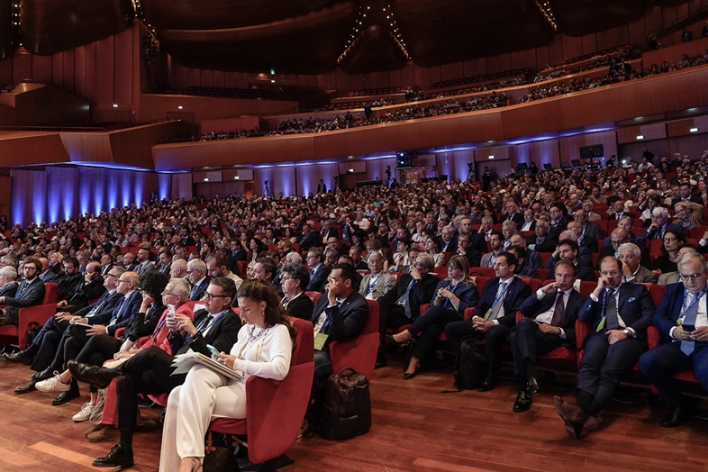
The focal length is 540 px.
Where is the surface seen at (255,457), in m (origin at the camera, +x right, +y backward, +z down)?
(-0.36, -1.98, 0.79)

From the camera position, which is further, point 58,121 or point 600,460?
point 58,121

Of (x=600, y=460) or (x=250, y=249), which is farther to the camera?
(x=250, y=249)

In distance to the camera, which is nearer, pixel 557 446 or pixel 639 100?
pixel 557 446

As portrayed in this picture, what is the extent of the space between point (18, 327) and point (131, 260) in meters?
1.64

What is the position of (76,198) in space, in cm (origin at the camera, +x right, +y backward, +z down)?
(-706, -1348, -95)

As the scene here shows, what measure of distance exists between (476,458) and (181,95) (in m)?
16.1

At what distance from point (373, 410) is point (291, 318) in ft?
2.99

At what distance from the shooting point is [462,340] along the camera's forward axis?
3.14 meters

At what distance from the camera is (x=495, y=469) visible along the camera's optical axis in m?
2.02

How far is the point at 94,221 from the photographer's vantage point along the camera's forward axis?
36.5 feet

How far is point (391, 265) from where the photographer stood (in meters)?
4.54

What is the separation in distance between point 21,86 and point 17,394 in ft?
44.7

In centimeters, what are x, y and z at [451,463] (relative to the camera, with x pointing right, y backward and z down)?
(36, -208, 84)

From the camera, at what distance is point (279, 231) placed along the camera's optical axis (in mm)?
7382

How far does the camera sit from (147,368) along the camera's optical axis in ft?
7.02

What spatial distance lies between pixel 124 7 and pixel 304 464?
15.9 meters

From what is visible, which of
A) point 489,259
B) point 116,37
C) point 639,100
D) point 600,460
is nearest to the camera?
point 600,460

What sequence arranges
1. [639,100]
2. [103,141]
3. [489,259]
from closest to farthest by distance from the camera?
[489,259], [639,100], [103,141]

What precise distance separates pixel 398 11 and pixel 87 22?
8.61 m

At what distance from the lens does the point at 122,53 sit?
51.2 ft

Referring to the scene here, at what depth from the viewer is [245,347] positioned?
214cm

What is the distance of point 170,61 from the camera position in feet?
57.0
